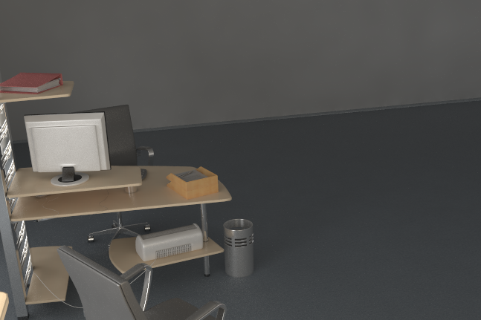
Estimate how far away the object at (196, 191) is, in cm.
433.6
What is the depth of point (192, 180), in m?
4.283
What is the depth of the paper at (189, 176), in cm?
432.1
